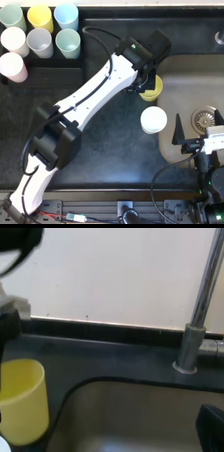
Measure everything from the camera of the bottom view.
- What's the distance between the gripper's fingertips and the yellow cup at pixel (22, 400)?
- 5 inches
